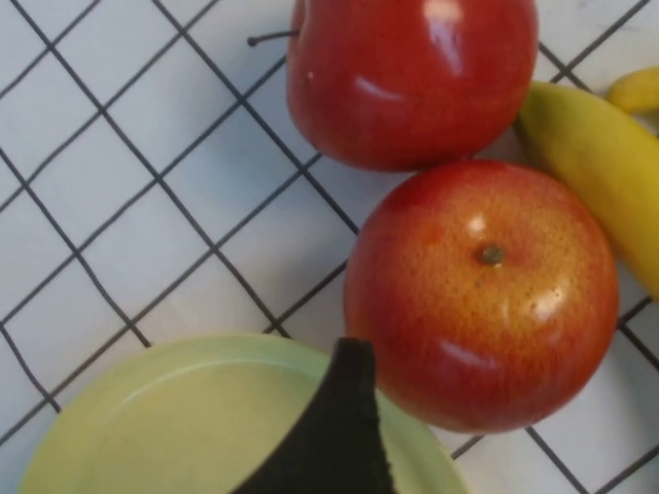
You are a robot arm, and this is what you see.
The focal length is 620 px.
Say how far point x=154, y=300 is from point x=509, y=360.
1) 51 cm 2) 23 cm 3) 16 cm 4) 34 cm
3) 16 cm
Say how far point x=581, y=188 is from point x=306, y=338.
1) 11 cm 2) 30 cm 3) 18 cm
1) 11 cm
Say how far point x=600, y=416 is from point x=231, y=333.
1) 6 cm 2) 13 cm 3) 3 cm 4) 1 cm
2) 13 cm
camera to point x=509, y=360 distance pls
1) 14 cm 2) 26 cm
1) 14 cm
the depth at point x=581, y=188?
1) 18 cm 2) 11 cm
1) 18 cm
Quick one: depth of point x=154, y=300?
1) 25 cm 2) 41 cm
1) 25 cm
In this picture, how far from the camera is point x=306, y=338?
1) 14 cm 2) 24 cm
2) 24 cm
